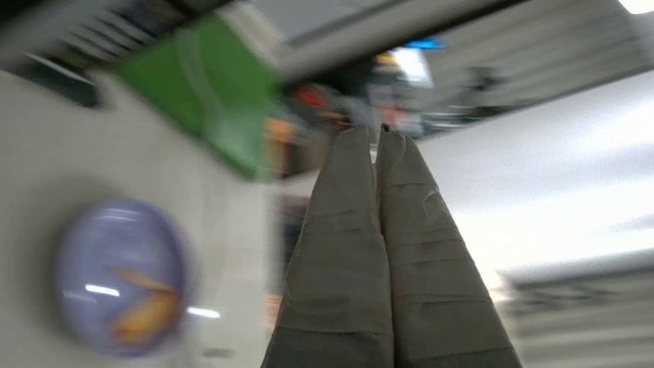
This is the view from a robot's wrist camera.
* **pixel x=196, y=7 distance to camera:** 46 cm
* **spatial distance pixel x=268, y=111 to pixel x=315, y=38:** 24 cm
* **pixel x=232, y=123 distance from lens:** 86 cm
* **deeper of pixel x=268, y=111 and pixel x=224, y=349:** pixel x=268, y=111
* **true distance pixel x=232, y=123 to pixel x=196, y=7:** 40 cm
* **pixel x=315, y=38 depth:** 108 cm
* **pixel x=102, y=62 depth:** 53 cm
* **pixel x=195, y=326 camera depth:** 69 cm
